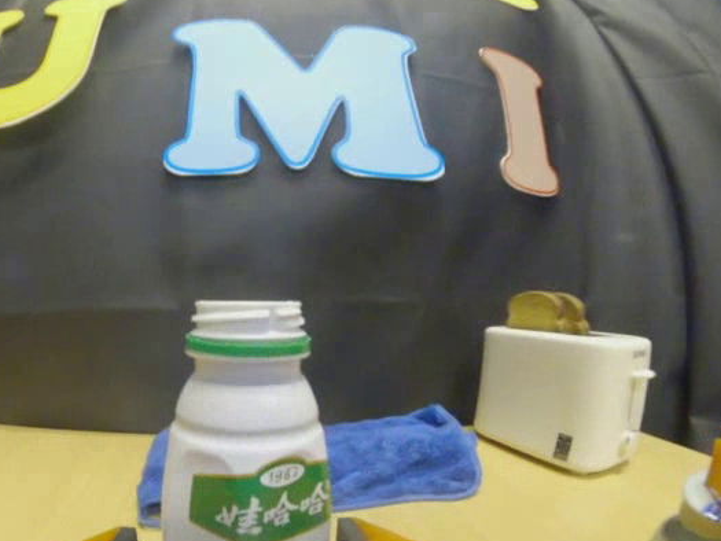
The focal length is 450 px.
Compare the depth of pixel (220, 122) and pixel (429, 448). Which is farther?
pixel (220, 122)
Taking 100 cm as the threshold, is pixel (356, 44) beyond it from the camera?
no
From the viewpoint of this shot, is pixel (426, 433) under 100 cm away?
yes
